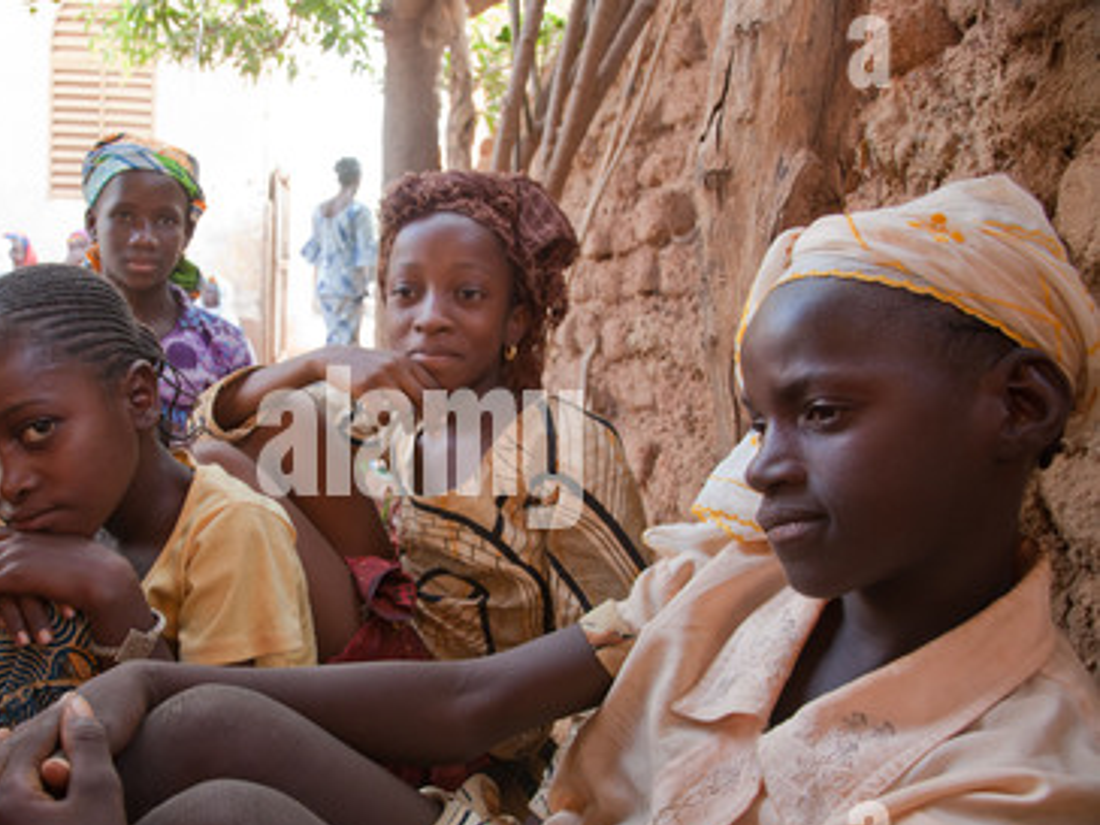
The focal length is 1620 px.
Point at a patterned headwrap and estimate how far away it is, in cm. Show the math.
Position in the image: (515, 234)
Endpoints: (412, 173), (566, 309)
Apparent size = sqrt((566 - 412)**2 + (309 - 173)**2) = 205 px
Real size ~ 23.0 cm
Distance = focal length * real size / apparent size = 1620 * 23.0 / 205 = 181.8 cm
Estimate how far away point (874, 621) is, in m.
1.19
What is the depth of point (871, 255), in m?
1.16
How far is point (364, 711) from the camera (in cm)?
130.0
